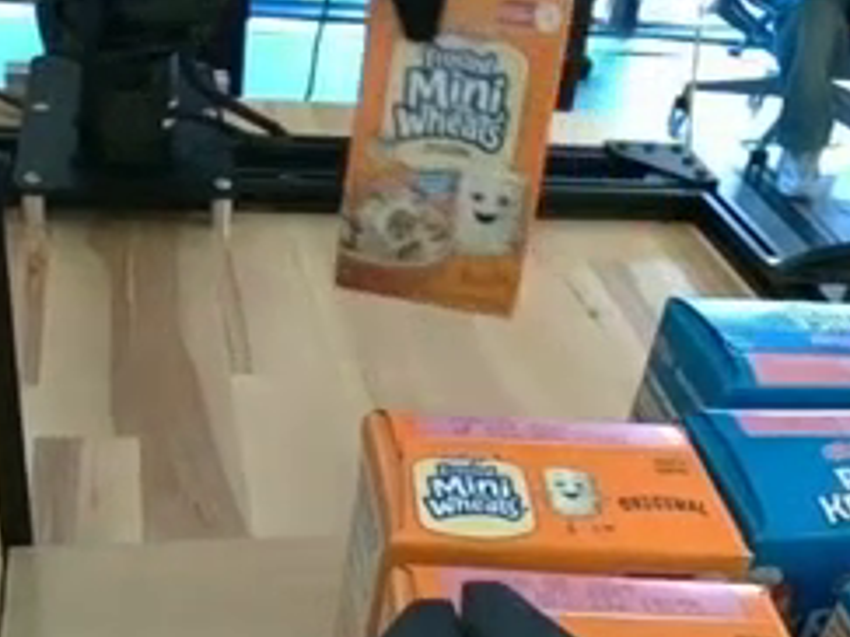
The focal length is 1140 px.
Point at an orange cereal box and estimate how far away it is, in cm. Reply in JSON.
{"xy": [456, 92], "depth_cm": 43.7}
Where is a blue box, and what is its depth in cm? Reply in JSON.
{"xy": [750, 355], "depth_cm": 27.6}
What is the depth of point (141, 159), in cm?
66.6
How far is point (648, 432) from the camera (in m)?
0.247
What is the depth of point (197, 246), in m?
0.644
